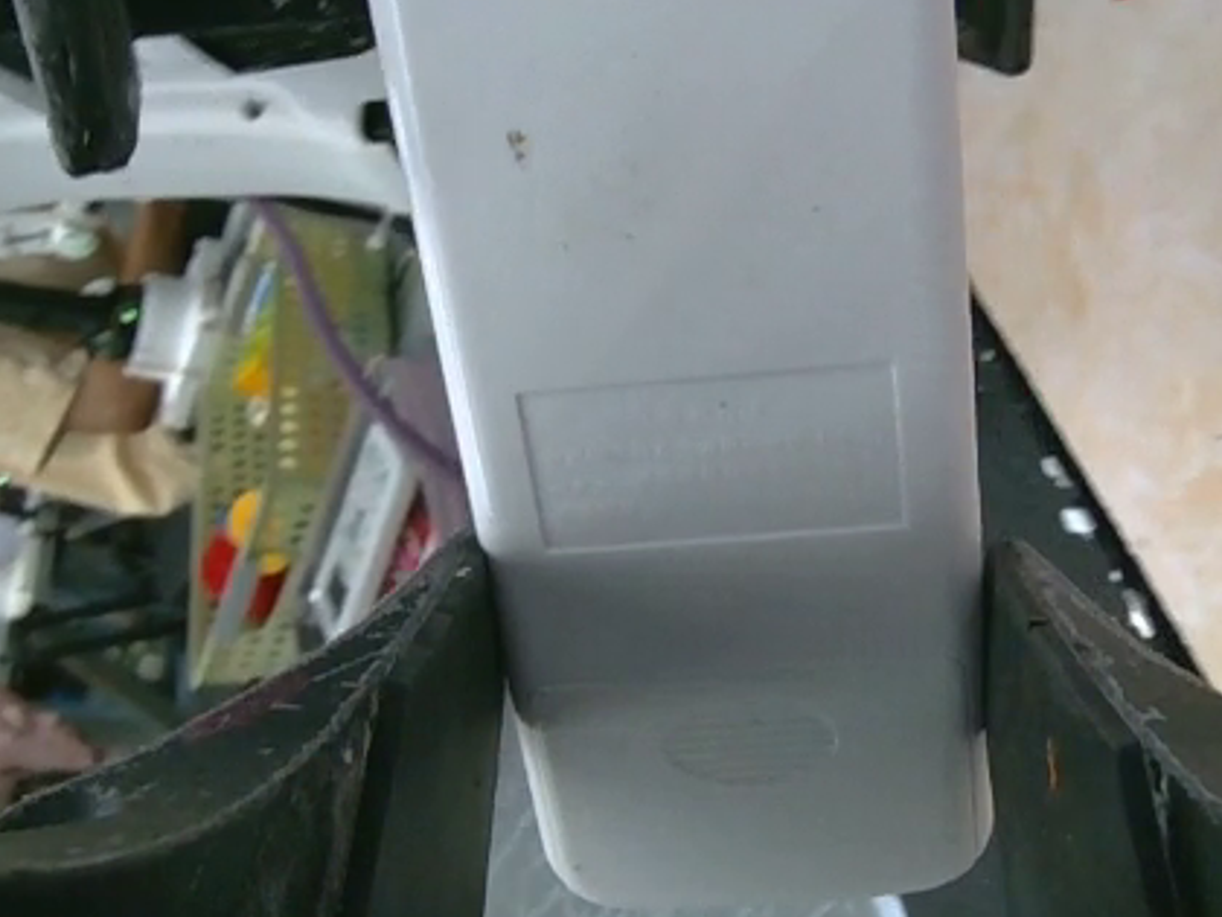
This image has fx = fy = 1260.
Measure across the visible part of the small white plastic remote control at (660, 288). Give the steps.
Real size ~ 5.1 cm
Edge pixels: (432, 301), (964, 273)
Size in the image = sqrt((964 - 432)**2 + (301 - 273)**2) = 533 px
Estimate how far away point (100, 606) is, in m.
2.784
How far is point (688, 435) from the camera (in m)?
0.125
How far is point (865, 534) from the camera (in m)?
0.128
